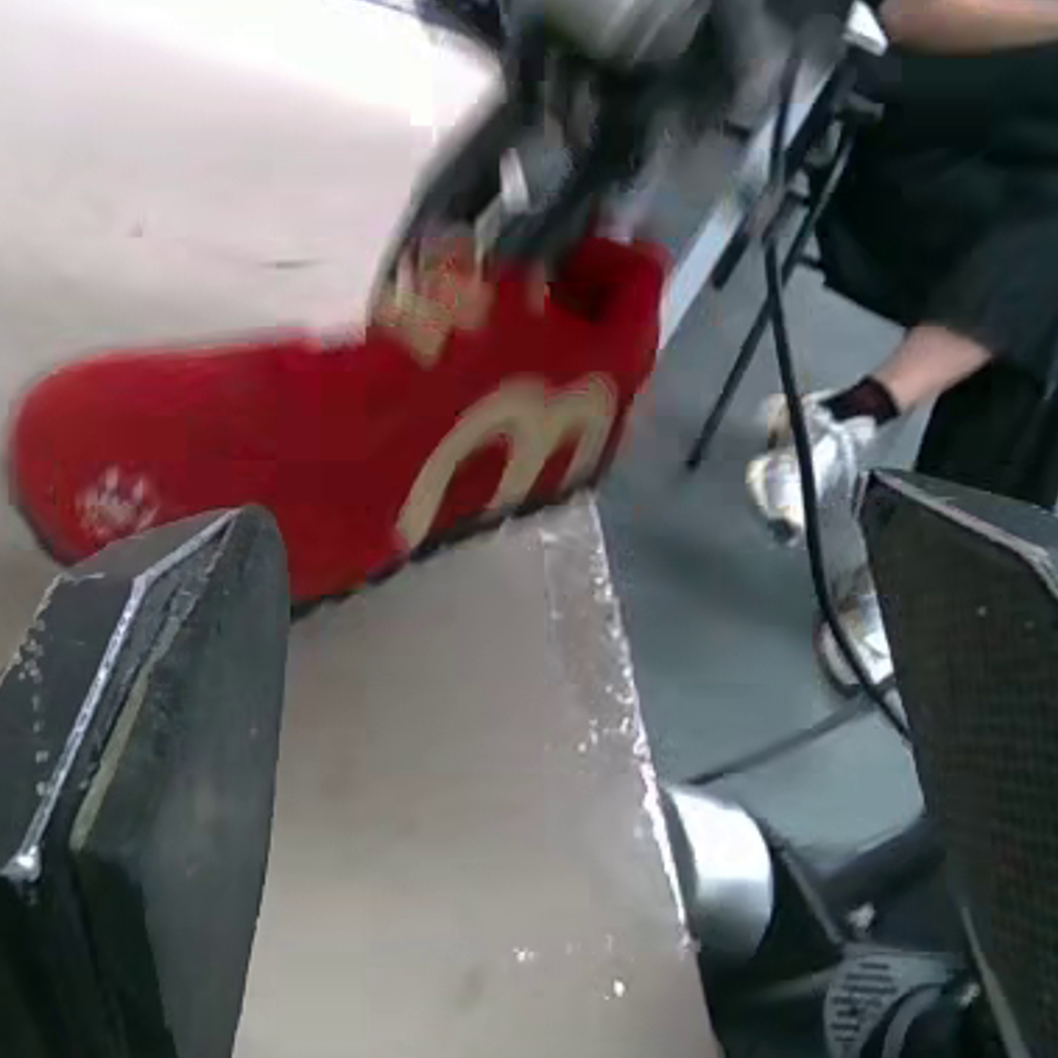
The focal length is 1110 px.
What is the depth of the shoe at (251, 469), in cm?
24.4
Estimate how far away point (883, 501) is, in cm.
9.9
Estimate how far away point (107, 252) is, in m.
0.352
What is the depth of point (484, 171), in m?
0.225
